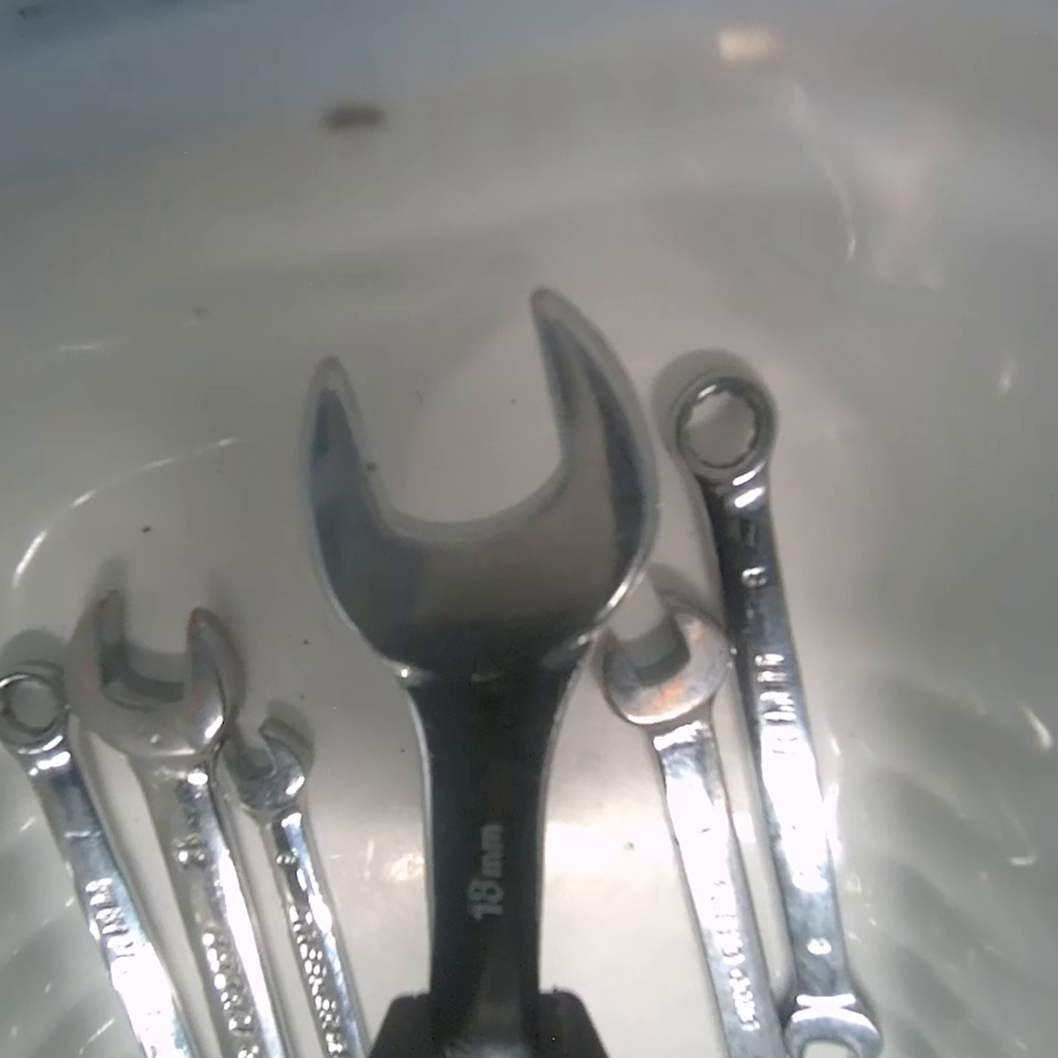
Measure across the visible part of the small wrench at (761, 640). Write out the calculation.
True size: about 11.6 cm
Endpoints: (717, 375), (829, 1042)
Apparent size = sqrt((829 - 717)^2 + (1042 - 375)^2) = 676 px
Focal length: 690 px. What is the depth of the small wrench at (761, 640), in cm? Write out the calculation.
Distance from the camera = focal length * true size / apparent size = 690 * 11.6 / 676 = 11.8 cm
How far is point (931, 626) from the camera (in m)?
0.106
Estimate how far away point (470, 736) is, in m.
0.081
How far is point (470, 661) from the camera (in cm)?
7.9
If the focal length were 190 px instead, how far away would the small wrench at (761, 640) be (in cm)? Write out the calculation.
Distance from the camera = focal length * true size / apparent size = 190 * 11.6 / 676 = 3.3 cm
